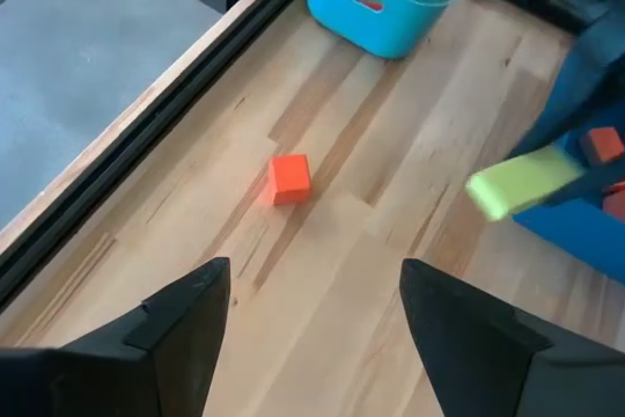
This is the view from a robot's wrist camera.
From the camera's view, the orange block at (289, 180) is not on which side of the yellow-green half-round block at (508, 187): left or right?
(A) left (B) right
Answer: B
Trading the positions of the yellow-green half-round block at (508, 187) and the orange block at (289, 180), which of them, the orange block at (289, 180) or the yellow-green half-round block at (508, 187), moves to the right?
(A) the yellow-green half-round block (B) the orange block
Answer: B
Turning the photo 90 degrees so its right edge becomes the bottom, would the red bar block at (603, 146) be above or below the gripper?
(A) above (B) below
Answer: B
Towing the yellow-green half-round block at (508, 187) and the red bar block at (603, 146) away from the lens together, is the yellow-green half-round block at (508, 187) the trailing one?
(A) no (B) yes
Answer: B
